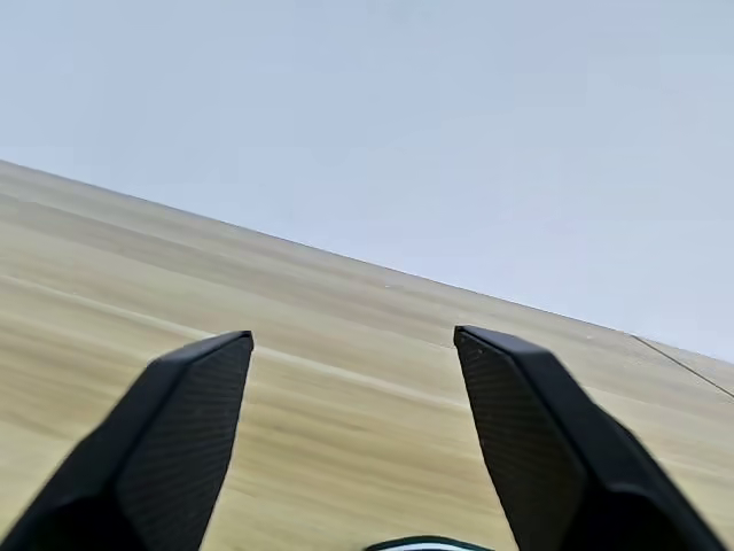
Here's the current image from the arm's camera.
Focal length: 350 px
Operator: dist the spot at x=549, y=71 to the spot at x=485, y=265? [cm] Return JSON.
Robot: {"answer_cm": 27.8}
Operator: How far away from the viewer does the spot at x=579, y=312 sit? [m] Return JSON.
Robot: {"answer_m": 0.596}
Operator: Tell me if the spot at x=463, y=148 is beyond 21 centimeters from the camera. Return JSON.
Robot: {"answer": true}
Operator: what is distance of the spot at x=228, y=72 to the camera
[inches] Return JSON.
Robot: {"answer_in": 19.6}
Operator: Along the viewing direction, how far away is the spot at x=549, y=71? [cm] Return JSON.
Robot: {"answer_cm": 46.7}
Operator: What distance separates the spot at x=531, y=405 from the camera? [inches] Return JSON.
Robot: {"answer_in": 2.5}
